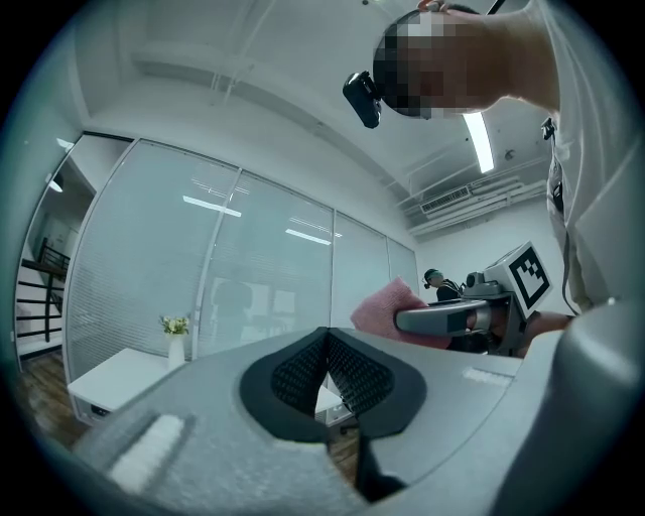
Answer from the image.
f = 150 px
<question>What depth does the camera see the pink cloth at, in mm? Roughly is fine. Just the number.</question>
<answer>168</answer>
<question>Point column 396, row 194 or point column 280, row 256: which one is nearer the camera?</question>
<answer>point column 280, row 256</answer>
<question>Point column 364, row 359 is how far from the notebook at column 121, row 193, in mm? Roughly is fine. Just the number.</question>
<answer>no notebook in view</answer>
